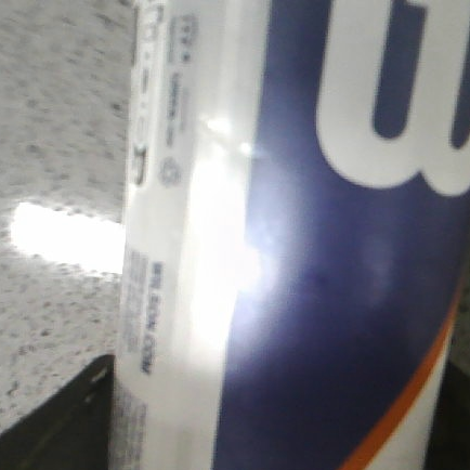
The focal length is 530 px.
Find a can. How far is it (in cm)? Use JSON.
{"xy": [311, 134], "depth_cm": 7.3}
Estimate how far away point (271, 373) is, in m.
0.08
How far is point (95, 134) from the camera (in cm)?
16.2
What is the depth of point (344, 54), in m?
0.07
